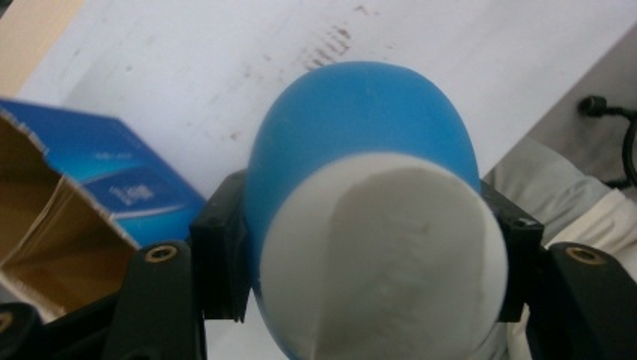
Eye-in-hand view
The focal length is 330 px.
Operator: I'd like to know which is nearer the camera: the point at (197, 93) or the point at (585, 138). Tell me briefly.
Robot: The point at (197, 93).
Operator: The point at (156, 125) and the point at (431, 318): which of them is farther from the lens? Tell me briefly.
Robot: The point at (156, 125) is deeper.
Operator: what's the gap in depth from the point at (540, 254) to the point at (407, 36)
Measure in cm. Tell me briefly.
Robot: Looks like 30.2 cm.
Operator: What is the direct line distance between the point at (540, 254) and the point at (585, 138) in cm? Tell me briefly.
Robot: I get 122.4 cm.
Operator: How far is the point at (496, 30) from where the picture was taken in cm? Tell me briefly.
Robot: Around 37.3 cm.
Operator: I need the actual distance from the point at (197, 93) to the point at (496, 30), not the on-screen one. Measure in cm. Tell me briefly.
Robot: It's about 36.1 cm.
Operator: Now find how far the point at (407, 36) is from the point at (156, 125). Measure in cm. Tell me briefly.
Robot: Looks like 32.3 cm.
